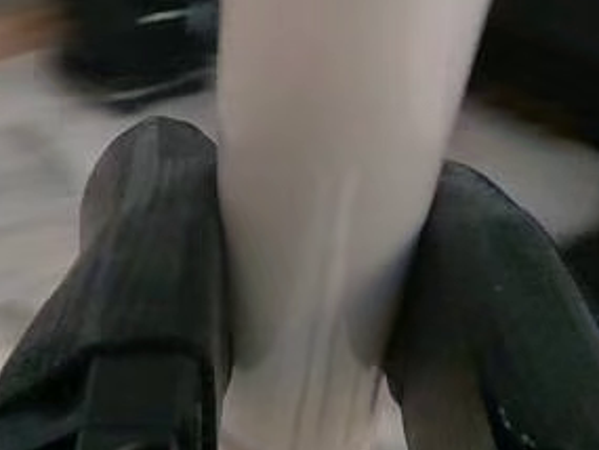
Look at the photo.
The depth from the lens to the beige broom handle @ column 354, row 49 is sixty-five millimetres.
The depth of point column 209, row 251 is seventy-seven millimetres.
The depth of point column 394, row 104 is sixty-nine millimetres.
